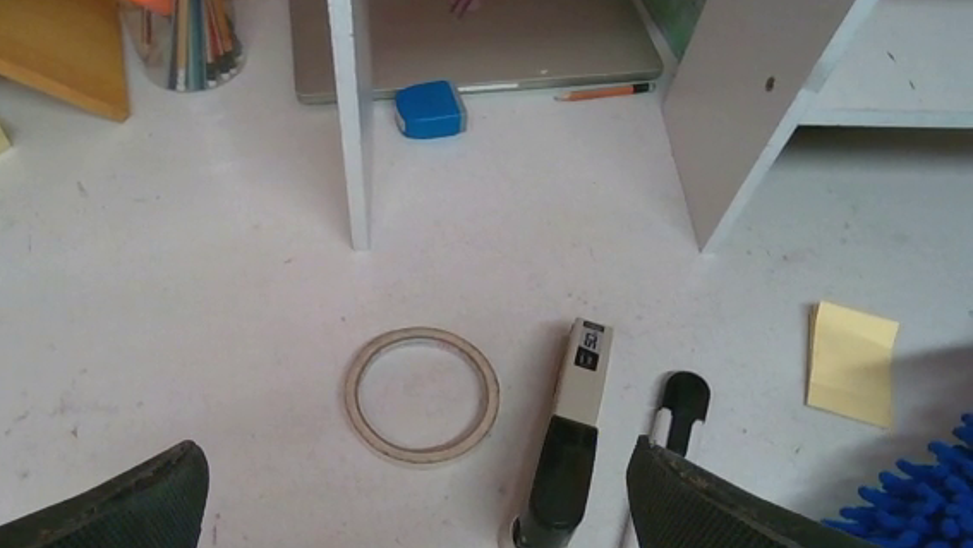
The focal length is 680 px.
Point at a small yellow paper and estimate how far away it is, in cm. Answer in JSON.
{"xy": [848, 340], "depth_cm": 43.5}
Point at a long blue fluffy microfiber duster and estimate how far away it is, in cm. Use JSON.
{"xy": [917, 514], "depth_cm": 34.6}
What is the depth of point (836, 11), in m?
0.327
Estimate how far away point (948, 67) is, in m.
0.391
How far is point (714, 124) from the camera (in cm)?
45.6
